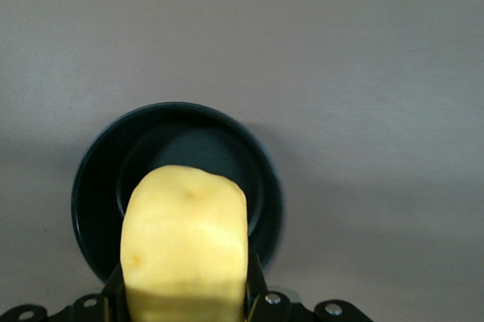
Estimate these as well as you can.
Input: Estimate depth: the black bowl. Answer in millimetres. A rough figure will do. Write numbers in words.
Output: Three hundred forty-nine millimetres.
